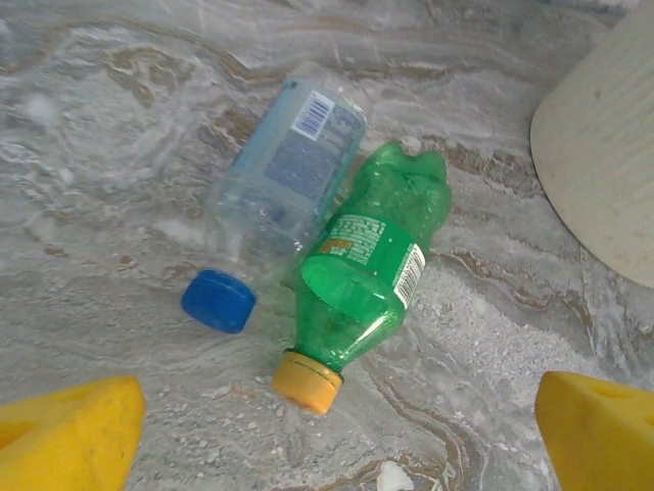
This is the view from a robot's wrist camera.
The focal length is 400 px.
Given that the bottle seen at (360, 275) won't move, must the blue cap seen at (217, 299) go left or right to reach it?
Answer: right
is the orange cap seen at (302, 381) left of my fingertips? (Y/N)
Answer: Y
